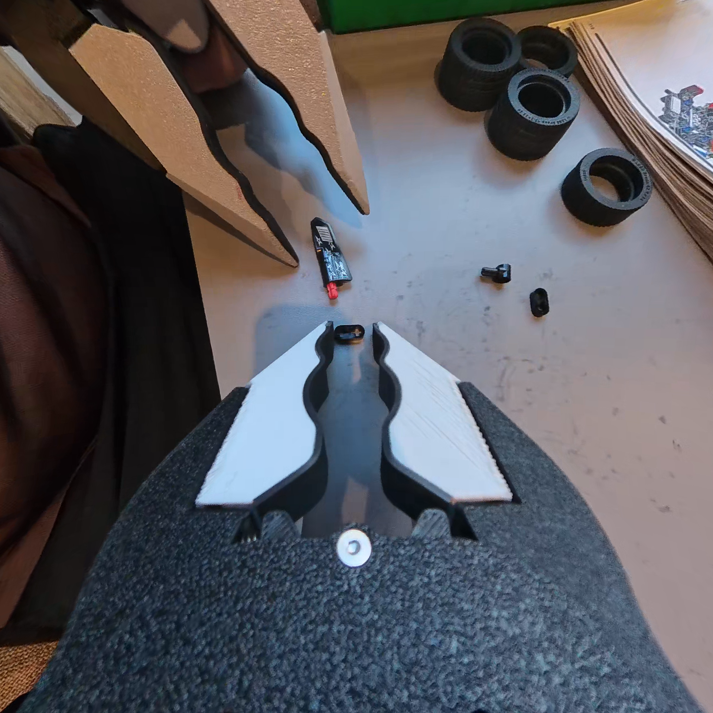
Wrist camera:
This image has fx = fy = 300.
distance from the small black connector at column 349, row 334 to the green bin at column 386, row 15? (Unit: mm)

~216 mm.

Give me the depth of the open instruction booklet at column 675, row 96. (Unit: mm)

~185 mm.

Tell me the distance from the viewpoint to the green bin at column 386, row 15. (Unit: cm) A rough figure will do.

~19 cm.

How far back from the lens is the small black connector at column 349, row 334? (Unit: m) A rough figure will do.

~0.15 m.

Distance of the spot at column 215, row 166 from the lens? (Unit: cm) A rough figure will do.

~12 cm.

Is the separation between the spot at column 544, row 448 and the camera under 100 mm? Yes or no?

No.

